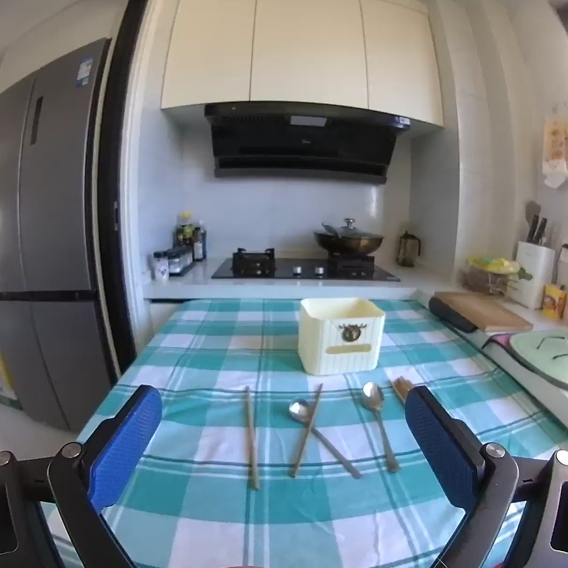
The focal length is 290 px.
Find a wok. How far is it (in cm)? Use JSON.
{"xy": [348, 241], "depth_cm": 113.3}
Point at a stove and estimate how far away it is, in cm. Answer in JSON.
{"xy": [247, 265], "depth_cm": 120.2}
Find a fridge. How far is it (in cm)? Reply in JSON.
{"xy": [41, 267], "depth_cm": 87.0}
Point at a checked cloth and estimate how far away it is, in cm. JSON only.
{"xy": [335, 537], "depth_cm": 23.7}
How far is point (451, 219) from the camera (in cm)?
107.0
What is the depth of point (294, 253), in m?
1.539
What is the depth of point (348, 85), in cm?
93.2
